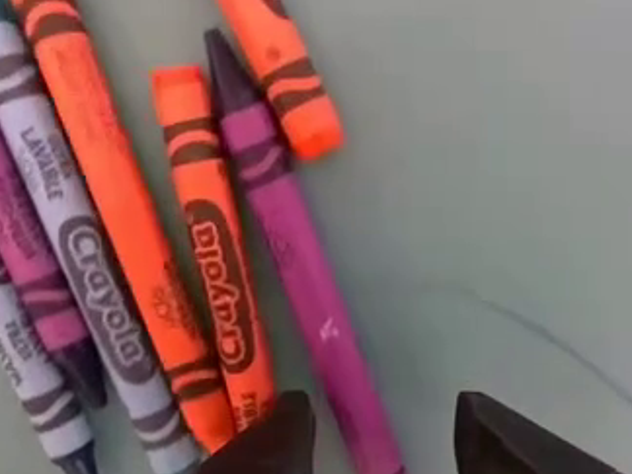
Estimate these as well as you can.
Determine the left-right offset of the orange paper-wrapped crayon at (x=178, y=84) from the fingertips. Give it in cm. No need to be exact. left 3
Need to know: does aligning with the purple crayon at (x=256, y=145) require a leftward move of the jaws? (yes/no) Yes
